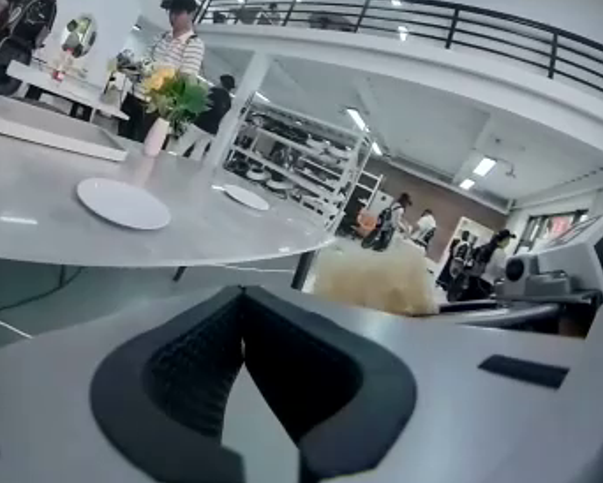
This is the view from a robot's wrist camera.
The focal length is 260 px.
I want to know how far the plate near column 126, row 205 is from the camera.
345 mm.
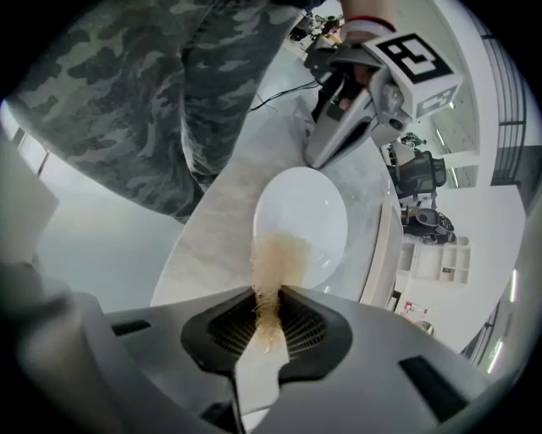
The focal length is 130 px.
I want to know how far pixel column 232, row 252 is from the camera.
130 mm.
